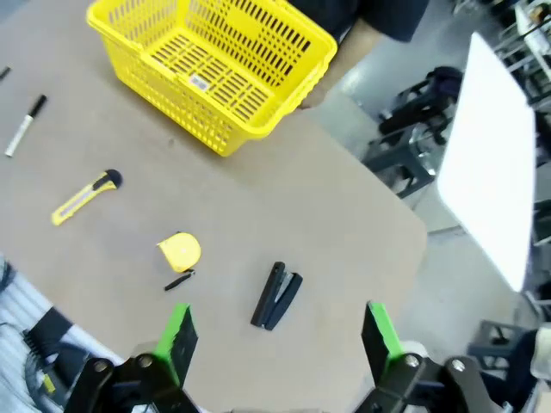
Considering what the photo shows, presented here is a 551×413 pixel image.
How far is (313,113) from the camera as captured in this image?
6.002ft

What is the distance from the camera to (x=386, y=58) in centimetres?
222.5

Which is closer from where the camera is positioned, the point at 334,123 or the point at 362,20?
the point at 362,20

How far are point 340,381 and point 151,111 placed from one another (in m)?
0.644

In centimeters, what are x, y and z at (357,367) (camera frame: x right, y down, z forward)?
(17.0, 31.8, 57.8)

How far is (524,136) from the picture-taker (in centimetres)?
116.4

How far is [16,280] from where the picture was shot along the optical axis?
1.625 ft

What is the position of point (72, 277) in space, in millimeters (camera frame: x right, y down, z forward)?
(-336, 104, 432)

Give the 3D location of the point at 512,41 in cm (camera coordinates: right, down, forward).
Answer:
(362.6, -264.5, 321.0)

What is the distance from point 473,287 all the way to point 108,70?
8.394ft

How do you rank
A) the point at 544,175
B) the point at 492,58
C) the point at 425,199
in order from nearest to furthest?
the point at 492,58 → the point at 425,199 → the point at 544,175

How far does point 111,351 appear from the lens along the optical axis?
1.416 ft

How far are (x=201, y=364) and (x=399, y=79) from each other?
2489 millimetres

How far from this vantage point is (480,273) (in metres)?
2.092

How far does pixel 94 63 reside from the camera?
1.655 ft

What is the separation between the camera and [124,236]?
47.7 cm

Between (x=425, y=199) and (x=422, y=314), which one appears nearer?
(x=422, y=314)

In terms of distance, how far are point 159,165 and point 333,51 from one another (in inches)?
14.05

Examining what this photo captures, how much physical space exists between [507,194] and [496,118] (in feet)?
1.157

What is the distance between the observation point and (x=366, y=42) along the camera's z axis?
637mm

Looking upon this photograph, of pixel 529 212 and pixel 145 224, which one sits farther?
pixel 529 212

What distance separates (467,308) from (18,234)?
8.336 feet

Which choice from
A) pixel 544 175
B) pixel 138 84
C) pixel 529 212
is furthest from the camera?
pixel 544 175
